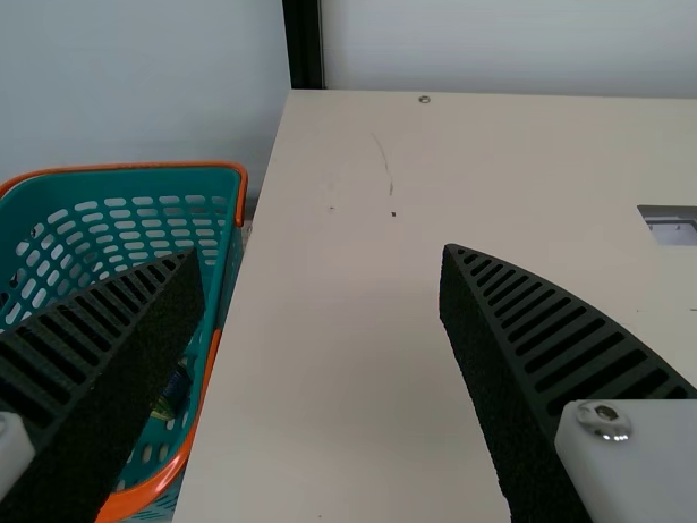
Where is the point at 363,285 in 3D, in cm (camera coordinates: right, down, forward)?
(1.2, 1.9, 35.3)

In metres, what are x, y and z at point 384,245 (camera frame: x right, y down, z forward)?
(0.031, -0.014, 0.379)

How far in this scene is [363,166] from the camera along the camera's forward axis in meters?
0.45

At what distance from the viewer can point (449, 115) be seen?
1.668 ft

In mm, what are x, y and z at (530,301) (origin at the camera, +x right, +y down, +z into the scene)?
(41, 9, 100)

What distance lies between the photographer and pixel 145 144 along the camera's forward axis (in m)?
0.69

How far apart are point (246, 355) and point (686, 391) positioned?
27.5cm

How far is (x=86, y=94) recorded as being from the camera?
628 millimetres

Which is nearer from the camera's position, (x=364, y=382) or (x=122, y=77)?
(x=364, y=382)

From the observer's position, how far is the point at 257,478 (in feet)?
0.86

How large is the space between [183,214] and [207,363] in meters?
0.30

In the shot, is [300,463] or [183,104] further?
[183,104]

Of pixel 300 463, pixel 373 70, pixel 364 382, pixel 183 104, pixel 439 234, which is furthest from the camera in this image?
pixel 183 104

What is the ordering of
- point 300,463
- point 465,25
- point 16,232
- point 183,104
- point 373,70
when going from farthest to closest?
point 183,104
point 373,70
point 465,25
point 16,232
point 300,463

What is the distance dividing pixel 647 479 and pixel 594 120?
0.54 meters

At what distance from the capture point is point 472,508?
9.95 inches

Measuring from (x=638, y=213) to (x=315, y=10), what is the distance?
1.289 ft

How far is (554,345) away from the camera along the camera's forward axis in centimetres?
8.7

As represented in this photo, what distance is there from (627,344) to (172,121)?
68.9cm

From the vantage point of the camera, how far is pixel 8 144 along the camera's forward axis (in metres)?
0.70

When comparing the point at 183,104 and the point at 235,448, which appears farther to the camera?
the point at 183,104

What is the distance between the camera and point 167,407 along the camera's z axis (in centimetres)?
47.5

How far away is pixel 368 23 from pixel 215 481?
509mm
